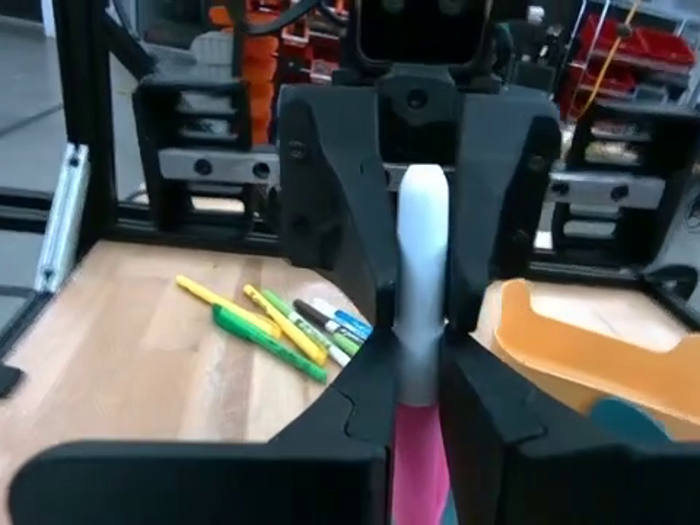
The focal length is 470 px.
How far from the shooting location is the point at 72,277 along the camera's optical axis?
0.459 metres

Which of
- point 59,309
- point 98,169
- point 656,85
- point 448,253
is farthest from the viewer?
point 656,85

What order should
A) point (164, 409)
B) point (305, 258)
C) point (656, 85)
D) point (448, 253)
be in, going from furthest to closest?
point (656, 85), point (164, 409), point (305, 258), point (448, 253)

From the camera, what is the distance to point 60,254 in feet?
1.470

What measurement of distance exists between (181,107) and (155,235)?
40.8 centimetres

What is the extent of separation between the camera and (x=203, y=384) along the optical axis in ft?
1.211

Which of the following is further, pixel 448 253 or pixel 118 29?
pixel 118 29

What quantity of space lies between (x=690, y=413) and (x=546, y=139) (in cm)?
39.6

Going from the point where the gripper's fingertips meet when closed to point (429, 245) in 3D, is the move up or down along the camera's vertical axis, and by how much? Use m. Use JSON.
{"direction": "up", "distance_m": 0.022}

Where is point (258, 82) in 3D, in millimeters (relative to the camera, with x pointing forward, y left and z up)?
(2309, 445, 882)

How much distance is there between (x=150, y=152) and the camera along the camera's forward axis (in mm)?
159

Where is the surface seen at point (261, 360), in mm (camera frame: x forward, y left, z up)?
(405, 76, -85)

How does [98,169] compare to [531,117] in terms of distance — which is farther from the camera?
[98,169]

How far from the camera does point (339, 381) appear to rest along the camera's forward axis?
7.6cm

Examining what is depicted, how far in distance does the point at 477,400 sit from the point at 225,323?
38.6 cm

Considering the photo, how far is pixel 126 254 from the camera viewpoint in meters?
0.512

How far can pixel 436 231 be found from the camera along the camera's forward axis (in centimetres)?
9.3

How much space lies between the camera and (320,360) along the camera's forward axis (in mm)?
411

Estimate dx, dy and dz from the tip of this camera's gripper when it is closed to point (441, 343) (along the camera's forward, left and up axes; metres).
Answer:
(-0.015, -0.005, 0.003)

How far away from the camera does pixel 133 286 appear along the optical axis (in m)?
0.465

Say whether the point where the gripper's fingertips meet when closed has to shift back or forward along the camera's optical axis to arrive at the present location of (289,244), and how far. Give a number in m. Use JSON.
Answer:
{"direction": "forward", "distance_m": 0.046}

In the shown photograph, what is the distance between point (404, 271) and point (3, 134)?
139.95 inches

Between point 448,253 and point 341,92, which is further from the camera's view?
point 341,92

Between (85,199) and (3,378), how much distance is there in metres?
0.218

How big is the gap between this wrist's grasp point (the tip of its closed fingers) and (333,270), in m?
0.039

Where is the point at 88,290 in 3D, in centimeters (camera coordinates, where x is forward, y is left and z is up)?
(44.6, 24.6, -2.7)

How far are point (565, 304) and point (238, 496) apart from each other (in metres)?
0.623
